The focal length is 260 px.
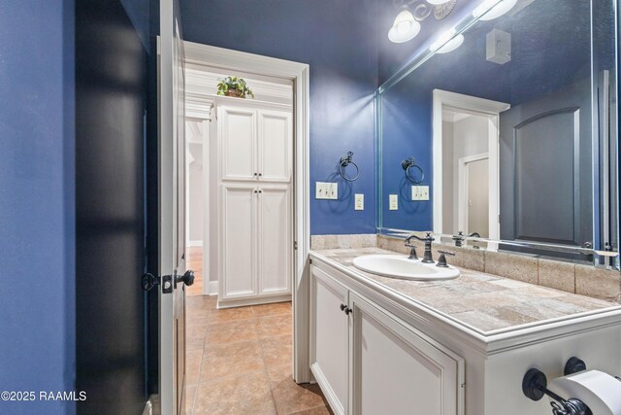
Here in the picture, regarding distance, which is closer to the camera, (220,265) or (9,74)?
(9,74)

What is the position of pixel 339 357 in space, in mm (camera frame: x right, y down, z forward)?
(143, 746, 1312)

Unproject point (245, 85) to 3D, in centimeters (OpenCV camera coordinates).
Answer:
(-74, -140, 300)

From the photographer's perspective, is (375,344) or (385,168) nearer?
(375,344)

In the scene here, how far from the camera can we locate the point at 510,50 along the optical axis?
109 cm

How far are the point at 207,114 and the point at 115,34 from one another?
7.33 feet

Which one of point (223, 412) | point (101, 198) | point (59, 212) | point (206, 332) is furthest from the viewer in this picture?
point (206, 332)

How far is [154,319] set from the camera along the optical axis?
1.47 metres

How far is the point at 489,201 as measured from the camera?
1.20m

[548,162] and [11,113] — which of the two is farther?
[548,162]

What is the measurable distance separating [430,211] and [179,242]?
1361 mm

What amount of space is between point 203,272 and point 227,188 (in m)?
1.17

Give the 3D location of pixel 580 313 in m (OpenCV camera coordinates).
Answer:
(0.72, 0.28, 0.70)

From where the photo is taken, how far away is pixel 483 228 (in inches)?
47.5

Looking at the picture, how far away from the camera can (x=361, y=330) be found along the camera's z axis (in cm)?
112

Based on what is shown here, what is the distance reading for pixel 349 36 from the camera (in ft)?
6.20

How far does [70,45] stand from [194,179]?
277 inches

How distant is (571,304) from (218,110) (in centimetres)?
295

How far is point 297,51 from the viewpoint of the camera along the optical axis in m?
1.75

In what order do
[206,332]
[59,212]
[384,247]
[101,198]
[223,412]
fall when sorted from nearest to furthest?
[59,212] < [101,198] < [223,412] < [384,247] < [206,332]

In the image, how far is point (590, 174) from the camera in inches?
33.1

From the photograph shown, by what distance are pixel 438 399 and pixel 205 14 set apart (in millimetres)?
2105

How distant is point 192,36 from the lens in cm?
154
